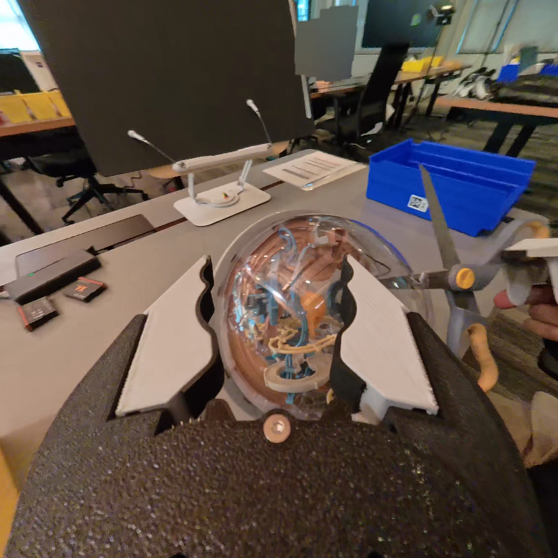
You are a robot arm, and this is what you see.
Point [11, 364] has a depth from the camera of 315 mm.
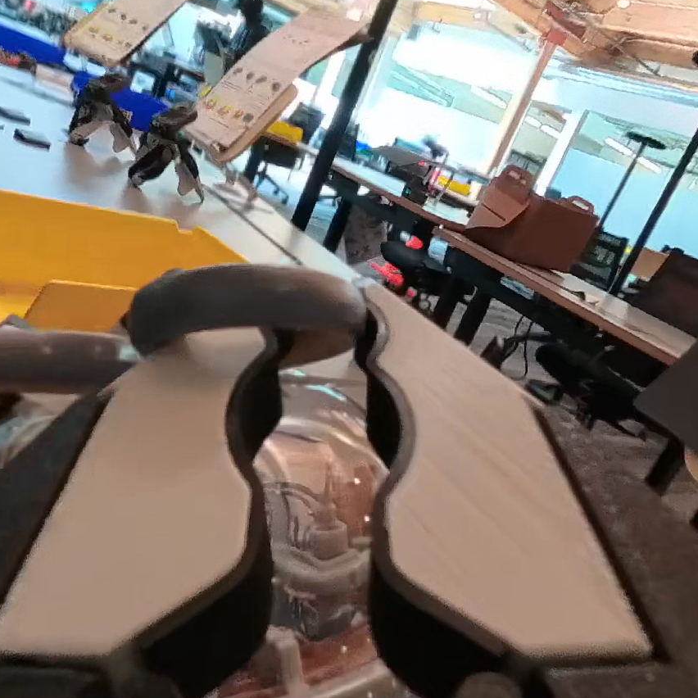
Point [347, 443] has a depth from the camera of 276 mm.
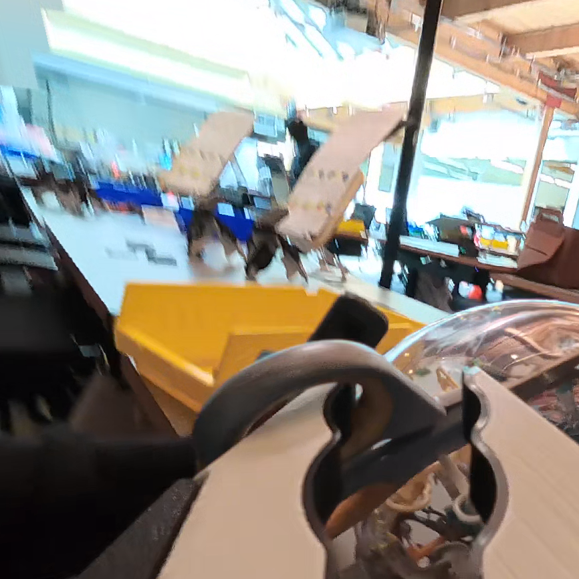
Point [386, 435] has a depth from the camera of 132 mm.
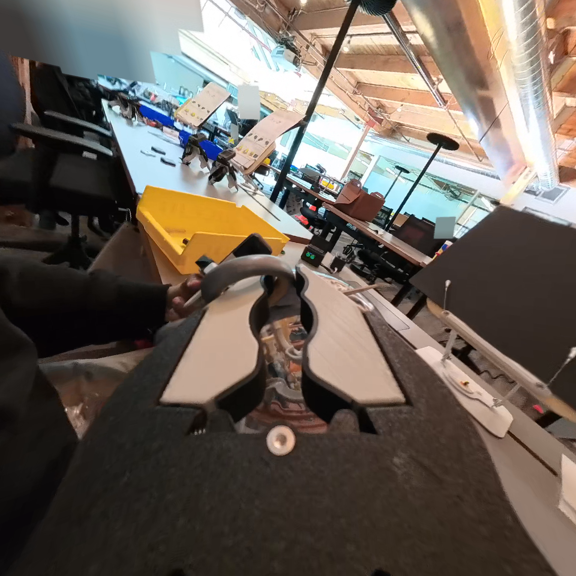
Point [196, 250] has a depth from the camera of 462 mm.
